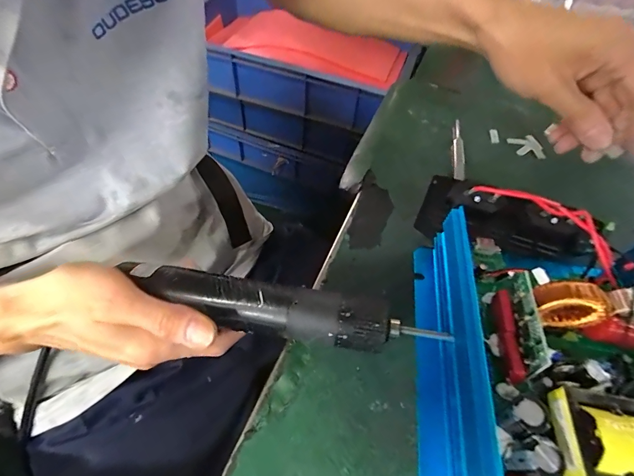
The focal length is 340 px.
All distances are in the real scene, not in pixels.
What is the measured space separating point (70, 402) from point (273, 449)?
232mm

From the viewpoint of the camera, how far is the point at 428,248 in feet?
0.94

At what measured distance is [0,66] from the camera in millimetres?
170

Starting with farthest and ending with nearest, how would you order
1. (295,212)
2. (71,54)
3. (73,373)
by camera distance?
(295,212)
(73,373)
(71,54)

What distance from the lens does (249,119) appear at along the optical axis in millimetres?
925

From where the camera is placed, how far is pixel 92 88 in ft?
0.78

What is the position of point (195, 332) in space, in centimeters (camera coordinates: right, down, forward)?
(-7.2, 5.6, 20.1)

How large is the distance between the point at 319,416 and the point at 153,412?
8.88 inches

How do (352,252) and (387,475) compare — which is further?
(352,252)

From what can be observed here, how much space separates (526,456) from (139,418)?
32.7 cm

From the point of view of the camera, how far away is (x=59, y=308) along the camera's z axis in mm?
201

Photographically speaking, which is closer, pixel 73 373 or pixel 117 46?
pixel 117 46

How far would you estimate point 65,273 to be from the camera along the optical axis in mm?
206

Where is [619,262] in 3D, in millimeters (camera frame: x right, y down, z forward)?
(204, 16, 231)

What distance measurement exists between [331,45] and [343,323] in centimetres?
82.3

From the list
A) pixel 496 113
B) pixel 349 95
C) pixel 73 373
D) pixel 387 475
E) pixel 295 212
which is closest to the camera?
pixel 387 475

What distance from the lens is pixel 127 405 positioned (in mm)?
337

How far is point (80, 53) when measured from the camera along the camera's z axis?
22.0 centimetres

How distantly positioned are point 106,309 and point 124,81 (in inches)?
6.54

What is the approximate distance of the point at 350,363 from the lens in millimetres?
228

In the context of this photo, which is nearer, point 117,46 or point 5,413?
point 117,46

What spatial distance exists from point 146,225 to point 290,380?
0.20 m

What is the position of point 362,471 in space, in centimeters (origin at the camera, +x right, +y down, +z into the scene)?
(2.5, 13.0, 19.0)
